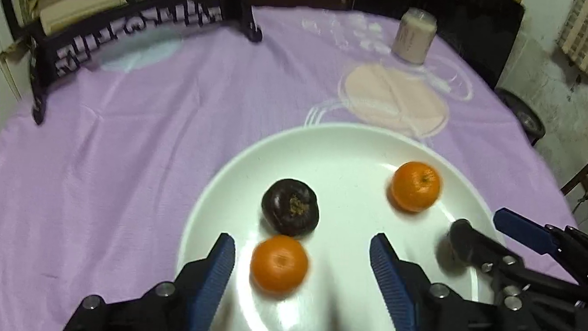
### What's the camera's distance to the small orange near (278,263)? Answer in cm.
15.6

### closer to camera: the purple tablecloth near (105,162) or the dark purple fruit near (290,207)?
dark purple fruit

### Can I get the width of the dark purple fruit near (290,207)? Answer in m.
0.039

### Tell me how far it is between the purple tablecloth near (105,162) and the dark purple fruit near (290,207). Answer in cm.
19.8

